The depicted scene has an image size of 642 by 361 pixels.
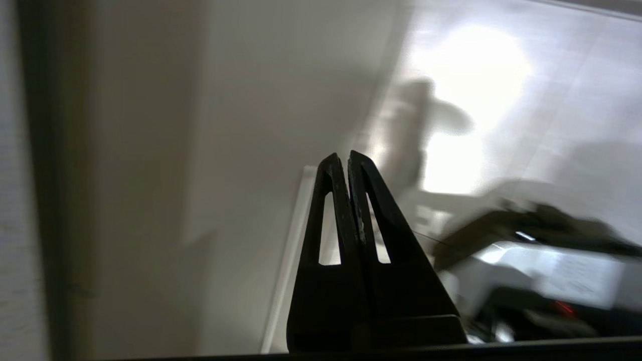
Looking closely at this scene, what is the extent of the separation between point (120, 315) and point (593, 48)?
93.1 cm

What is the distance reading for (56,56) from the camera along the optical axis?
0.475 ft

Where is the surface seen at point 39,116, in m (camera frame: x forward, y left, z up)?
(0.147, 0.126, 0.031)

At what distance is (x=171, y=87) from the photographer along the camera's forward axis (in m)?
0.207

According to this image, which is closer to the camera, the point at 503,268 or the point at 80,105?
the point at 80,105

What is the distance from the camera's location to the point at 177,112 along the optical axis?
0.218 meters

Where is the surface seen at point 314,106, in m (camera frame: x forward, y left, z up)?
(0.424, 0.007, 0.102)

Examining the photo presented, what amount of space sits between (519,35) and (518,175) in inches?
12.61

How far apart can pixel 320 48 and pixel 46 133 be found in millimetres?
306

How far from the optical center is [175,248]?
26.4cm

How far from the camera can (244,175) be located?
315 mm

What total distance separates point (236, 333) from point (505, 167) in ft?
2.339

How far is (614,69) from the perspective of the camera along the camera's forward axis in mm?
676

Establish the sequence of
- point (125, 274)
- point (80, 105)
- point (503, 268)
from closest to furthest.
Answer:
point (80, 105), point (125, 274), point (503, 268)

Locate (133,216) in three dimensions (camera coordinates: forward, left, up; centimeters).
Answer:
(21.5, 12.3, -2.1)

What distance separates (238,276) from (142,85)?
0.839 ft

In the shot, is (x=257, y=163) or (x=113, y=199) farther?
(x=257, y=163)

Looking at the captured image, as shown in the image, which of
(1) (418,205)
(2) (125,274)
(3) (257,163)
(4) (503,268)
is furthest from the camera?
(1) (418,205)

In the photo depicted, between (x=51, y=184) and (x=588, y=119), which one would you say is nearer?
(x=51, y=184)

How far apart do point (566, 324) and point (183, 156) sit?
699mm

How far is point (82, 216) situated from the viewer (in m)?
0.184

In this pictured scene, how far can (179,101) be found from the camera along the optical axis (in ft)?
0.710

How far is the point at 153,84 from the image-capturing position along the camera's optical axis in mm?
194
